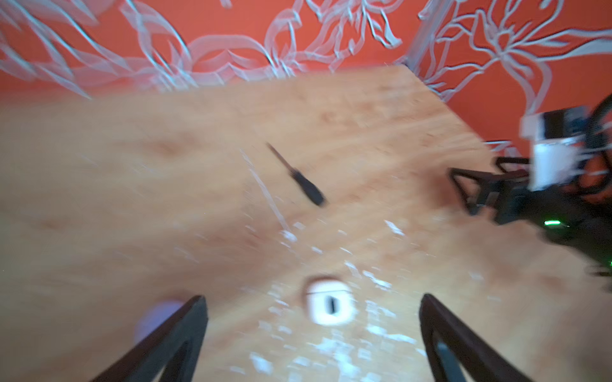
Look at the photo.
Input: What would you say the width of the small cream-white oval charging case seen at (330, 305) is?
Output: It's about 6.2 centimetres across.
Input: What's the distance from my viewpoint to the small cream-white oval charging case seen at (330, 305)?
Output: The small cream-white oval charging case seen at (330, 305) sits about 27.4 centimetres away.
